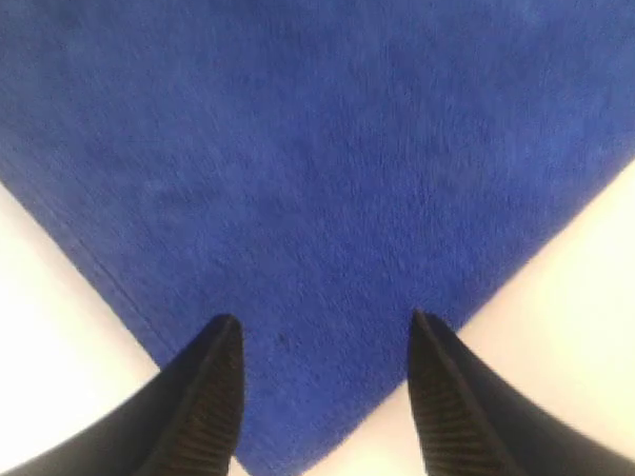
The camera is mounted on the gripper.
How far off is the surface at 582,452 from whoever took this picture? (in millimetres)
68 millimetres
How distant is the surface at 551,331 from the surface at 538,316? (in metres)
0.008 metres
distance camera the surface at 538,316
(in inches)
8.1 inches
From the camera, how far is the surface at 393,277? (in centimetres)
18.2 centimetres
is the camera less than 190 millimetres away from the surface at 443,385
yes
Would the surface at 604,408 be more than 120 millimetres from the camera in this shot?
yes
